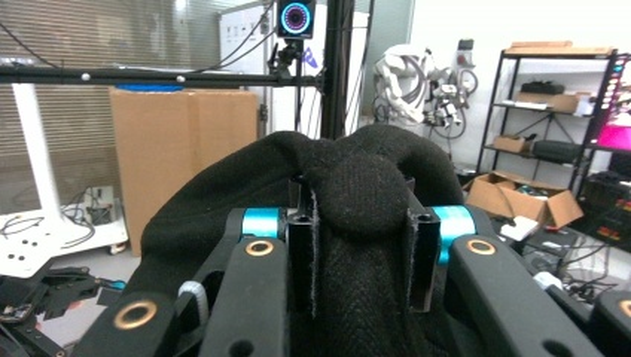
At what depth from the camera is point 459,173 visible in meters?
3.062

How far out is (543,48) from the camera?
2.462 m

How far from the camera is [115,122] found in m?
1.538

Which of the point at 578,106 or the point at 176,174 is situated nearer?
the point at 176,174

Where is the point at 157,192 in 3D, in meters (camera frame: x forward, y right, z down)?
(1.725, -0.845, 0.072)

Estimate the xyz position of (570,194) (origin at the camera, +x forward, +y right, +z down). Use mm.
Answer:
(2245, 1794, 105)

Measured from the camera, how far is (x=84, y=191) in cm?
206.1

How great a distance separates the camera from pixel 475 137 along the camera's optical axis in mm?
3032

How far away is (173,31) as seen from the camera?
218.5cm

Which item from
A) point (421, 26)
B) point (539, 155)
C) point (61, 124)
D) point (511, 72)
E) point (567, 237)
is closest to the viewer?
point (567, 237)

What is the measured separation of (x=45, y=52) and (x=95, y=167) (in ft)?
2.348

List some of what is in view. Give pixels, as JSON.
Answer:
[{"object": "hat", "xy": [357, 171]}]

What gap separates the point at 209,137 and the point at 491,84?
2520mm

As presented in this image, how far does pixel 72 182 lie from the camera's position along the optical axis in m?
2.064

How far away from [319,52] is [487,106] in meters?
1.899

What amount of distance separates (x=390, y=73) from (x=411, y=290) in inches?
108.99

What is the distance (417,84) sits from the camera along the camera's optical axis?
273.6cm

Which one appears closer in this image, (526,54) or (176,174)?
(176,174)
